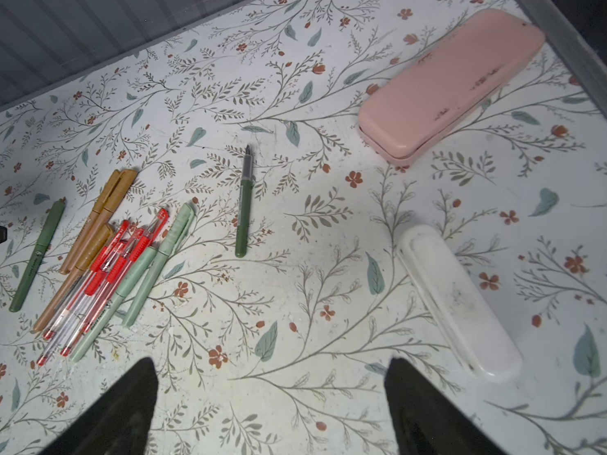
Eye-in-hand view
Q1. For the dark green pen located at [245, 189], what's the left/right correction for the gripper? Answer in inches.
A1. Left by 1.4 inches.

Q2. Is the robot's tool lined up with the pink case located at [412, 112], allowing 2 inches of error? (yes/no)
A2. No.

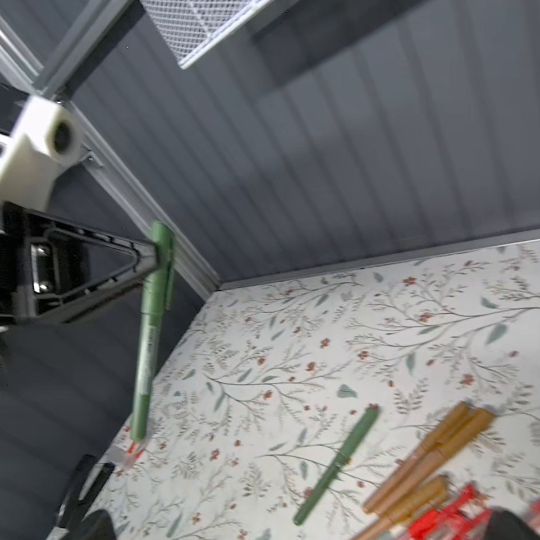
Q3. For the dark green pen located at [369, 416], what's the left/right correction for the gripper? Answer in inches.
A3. Right by 2.7 inches.

